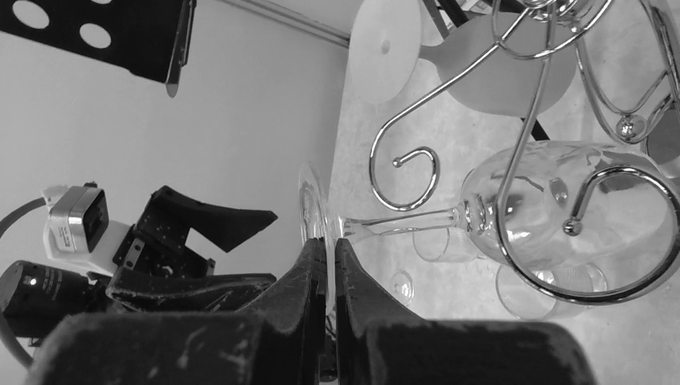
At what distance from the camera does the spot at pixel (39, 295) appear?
About 28 centimetres from the camera.
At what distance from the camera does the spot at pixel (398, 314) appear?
It's 7 centimetres away.
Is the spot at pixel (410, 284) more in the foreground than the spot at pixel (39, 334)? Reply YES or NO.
NO.
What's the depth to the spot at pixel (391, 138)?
Roughly 75 centimetres.
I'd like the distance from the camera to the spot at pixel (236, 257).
About 91 centimetres from the camera.
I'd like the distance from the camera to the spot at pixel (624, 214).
That's 18 centimetres.
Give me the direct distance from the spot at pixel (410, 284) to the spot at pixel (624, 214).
Just about 50 centimetres.
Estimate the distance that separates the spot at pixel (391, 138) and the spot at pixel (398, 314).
Roughly 70 centimetres.
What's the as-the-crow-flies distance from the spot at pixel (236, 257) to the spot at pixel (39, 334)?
Close to 63 centimetres.
